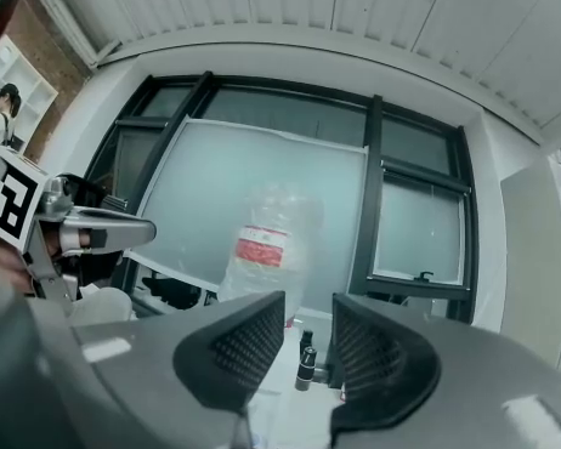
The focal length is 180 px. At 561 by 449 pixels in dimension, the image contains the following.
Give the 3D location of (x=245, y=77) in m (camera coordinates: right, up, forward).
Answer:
(-0.381, 1.408, 1.450)

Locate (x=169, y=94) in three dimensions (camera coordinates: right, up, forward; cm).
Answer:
(-133.8, 144.2, 167.1)

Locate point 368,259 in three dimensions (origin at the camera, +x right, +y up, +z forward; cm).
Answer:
(52.7, -22.1, 103.2)

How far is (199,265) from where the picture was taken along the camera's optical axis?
3.983 feet

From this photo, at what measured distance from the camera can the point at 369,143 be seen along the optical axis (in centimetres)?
118.2

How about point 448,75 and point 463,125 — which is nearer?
point 448,75

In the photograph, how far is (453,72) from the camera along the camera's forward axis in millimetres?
846

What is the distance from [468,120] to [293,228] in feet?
6.631

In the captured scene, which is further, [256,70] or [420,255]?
[256,70]

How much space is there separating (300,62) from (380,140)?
37.26 inches

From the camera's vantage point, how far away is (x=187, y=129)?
143.2cm

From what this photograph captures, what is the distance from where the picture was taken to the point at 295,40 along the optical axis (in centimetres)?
105.1

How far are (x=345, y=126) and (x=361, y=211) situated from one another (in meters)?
0.832

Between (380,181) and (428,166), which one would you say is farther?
(428,166)

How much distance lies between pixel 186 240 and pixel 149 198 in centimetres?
50.3

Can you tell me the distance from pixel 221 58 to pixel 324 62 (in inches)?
38.33

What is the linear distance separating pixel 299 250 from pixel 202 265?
91.5 cm

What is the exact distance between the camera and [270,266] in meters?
0.515

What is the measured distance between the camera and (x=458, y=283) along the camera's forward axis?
976 millimetres

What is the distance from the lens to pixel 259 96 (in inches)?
60.37

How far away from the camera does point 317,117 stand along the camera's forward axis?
4.703 feet
